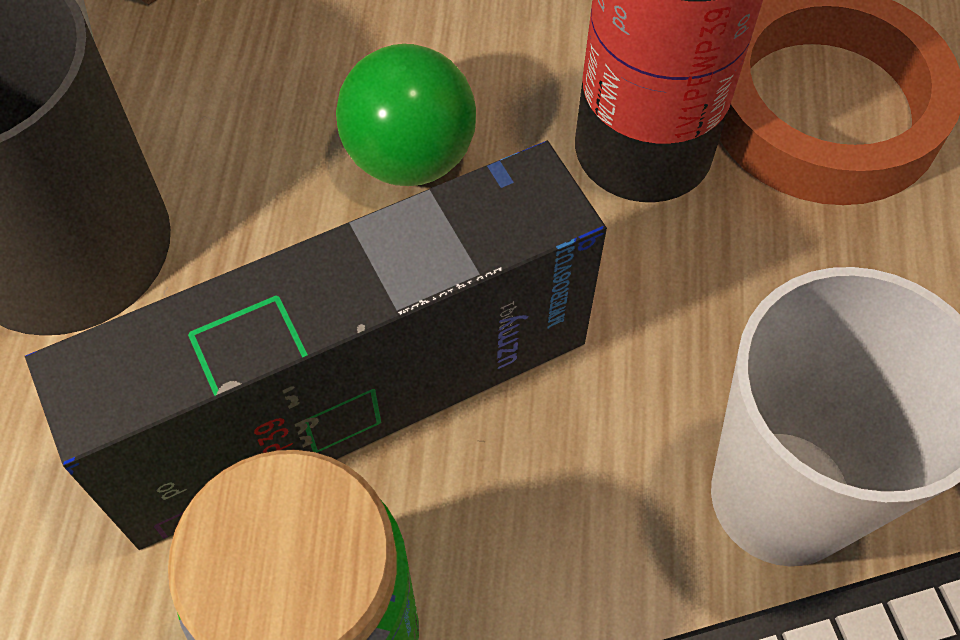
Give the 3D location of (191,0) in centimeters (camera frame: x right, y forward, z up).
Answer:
(-13.5, 51.7, 15.0)

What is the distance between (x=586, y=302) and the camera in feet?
1.306

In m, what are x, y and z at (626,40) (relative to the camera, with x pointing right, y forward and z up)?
(0.052, 0.388, 0.098)

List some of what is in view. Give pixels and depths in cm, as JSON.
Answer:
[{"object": "ball", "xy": [406, 114], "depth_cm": 42.1}, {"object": "cup", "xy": [839, 412], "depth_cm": 38.6}]

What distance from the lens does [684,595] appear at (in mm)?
384

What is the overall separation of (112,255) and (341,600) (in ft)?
0.613

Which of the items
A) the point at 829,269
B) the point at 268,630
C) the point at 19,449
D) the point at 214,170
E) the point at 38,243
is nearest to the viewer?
the point at 268,630

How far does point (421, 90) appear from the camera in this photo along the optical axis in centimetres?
42.1

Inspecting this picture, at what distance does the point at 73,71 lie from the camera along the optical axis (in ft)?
1.147

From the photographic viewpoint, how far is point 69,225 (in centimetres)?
38.2

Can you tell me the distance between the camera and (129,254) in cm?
41.8

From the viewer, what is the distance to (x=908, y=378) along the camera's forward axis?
350 millimetres

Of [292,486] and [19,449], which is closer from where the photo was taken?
[292,486]

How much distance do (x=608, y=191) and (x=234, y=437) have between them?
7.71 inches

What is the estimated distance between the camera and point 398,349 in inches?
14.10

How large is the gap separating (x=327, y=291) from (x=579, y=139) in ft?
0.534

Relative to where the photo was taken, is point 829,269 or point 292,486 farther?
point 829,269

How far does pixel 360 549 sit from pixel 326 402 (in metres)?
0.082
